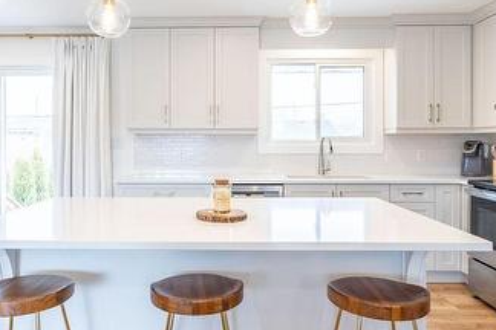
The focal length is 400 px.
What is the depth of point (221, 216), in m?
1.863
